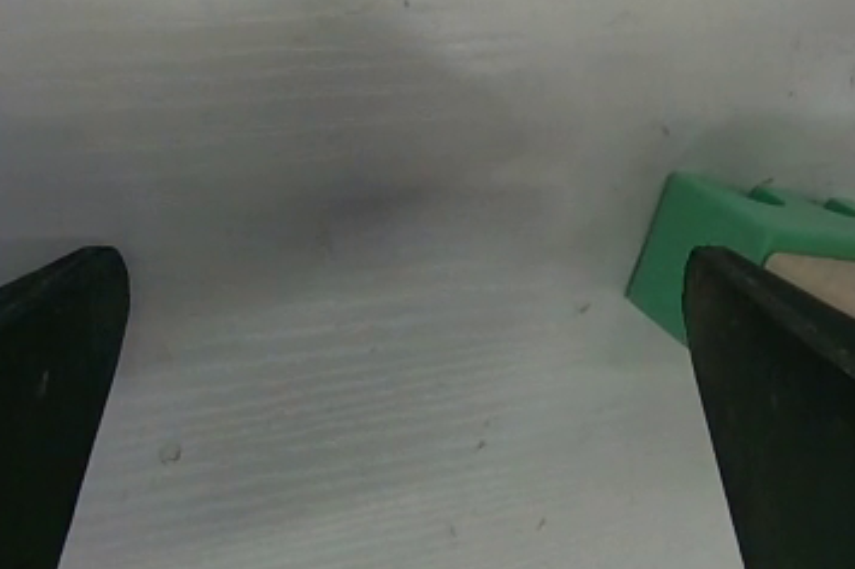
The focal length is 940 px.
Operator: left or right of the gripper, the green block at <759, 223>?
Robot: Right.
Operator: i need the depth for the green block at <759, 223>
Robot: ~169 mm.
